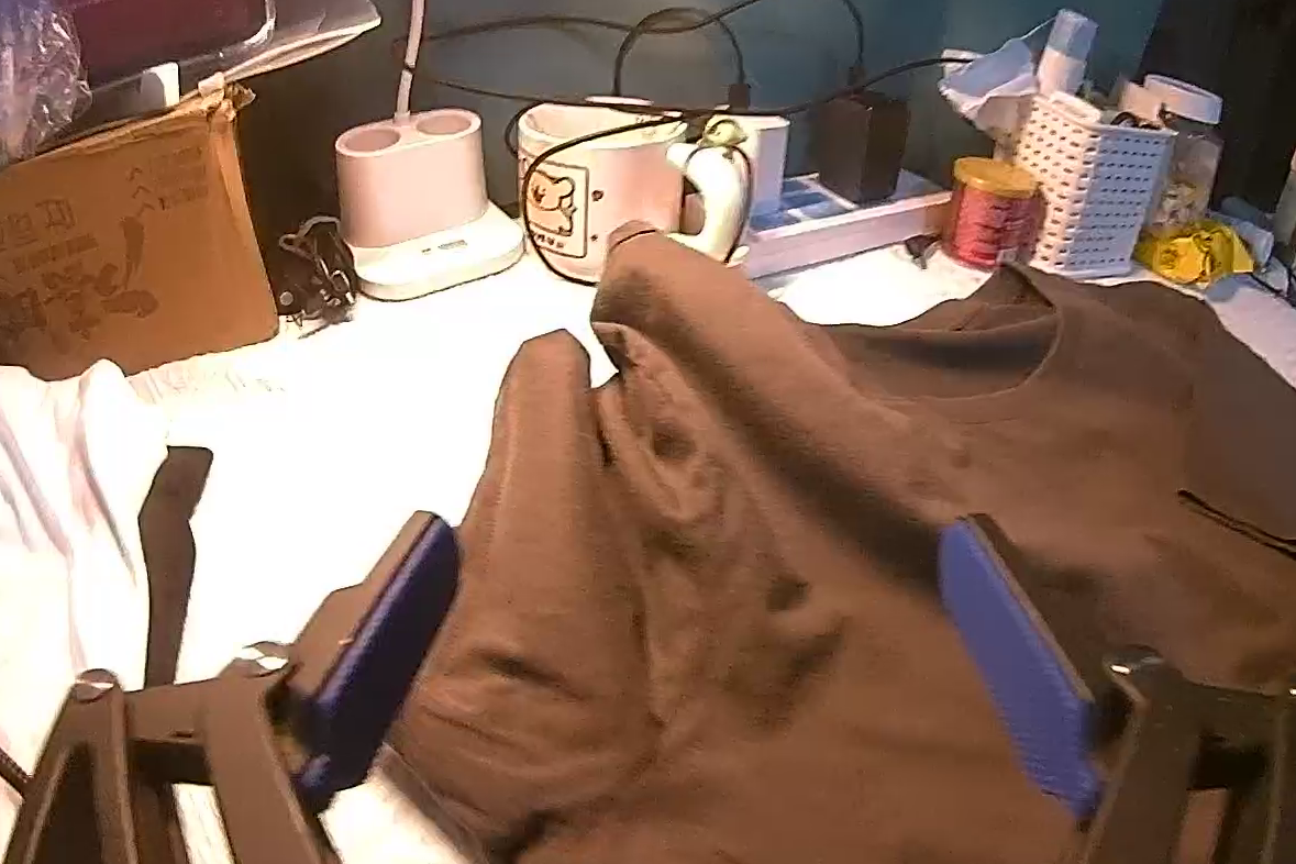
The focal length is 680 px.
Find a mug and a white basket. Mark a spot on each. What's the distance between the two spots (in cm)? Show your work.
Mug: at (600, 186), depth ≈ 34.6 cm
White basket: at (1095, 176), depth ≈ 37.5 cm
Gap in the image plane ≈ 30.9 cm
Depth gap = 37.5 − 34.6 = 2.9 cm
Total distance = √(gap in the image plane² + depth gap²) = √(30.9² + 2.9²) = 31.0 cm
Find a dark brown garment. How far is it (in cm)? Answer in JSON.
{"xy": [705, 701], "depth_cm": 16.7}
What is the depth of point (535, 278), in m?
0.37
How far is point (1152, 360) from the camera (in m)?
0.32
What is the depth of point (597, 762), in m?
0.15
